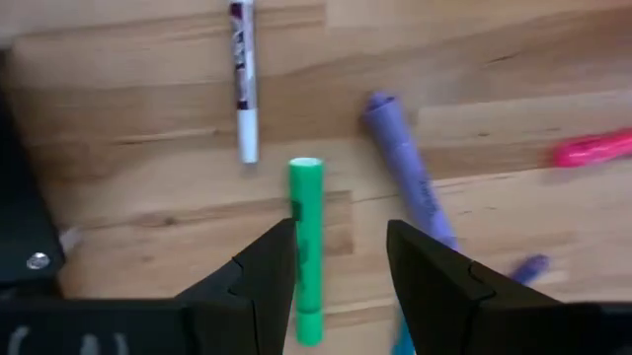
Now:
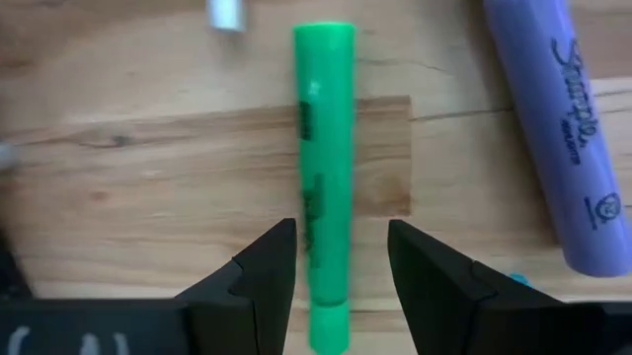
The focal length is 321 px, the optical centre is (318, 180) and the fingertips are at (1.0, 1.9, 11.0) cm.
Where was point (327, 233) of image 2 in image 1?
[309, 270]
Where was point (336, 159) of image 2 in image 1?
[313, 230]
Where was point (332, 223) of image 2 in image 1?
[312, 264]
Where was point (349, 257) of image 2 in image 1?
[322, 282]
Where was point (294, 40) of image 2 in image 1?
[289, 168]
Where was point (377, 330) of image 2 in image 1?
[340, 326]
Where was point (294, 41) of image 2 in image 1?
[289, 168]
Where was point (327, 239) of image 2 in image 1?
[309, 273]
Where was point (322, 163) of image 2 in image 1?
[307, 233]
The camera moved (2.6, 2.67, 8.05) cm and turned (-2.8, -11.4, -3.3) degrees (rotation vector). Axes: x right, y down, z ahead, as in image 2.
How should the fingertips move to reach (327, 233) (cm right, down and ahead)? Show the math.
Same point in image 1: (309, 270)
Lens distortion: small
Corrected for the turn = (309, 270) rotated by (2.8, 11.4, 3.3) degrees = (368, 255)
Parallax in x = 368 - 327 = 41 px
Pixels from centre = 368 - 318 = 50 px
Depth = (focal length · move right - pixels from centre · move ahead) / parallax = (321 · 2.6 - 50 · 8.05) / 41 = (834.6 - 402.5) / 41 = 432.1 / 41 = 10.5 cm
Right of the camera = (x - centre x) · depth / focal length = (327 - 318) · 10.5 / 321 = 0.3 cm
Down from the camera = (y - centre y) · depth / focal length = (233 - 180) · 10.5 / 321 = 1.7 cm
From the fingertips = (right, down, depth) - fingertips = (0.3, 1.7, 10.5) - (1.0, 1.9, 11.0) = (-0.7, -0.2, -0.5) cm
Between the fingers? yes
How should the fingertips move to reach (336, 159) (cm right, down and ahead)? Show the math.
Same point in image 1: (313, 230)
Lens distortion: small
Corrected for the turn = (313, 230) rotated by (2.8, 11.4, 3.3) degrees = (375, 216)
Parallax in y = 216 - 159 = 57 px
Pixels from centre = 216 - 180 = 36 px
Depth = (focal length · move down - pixels from centre · move ahead) / parallax = (321 · 2.67 - 36 · 8.05) / 57 = (857.07 - 289.8) / 57 = 567.27 / 57 = 10.0 cm
Right of the camera = (x - centre x) · depth / focal length = (336 - 318) · 10.0 / 321 = 0.6 cm
Down from the camera = (y - centre y) · depth / focal length = (159 - 180) · 10.0 / 321 = -0.7 cm
From the fingertips = (right, down, depth) - fingertips = (0.6, -0.7, 10.0) - (1.0, 1.9, 11.0) = (-0.4, -2.6, -1.0) cm
Between the fingers? no
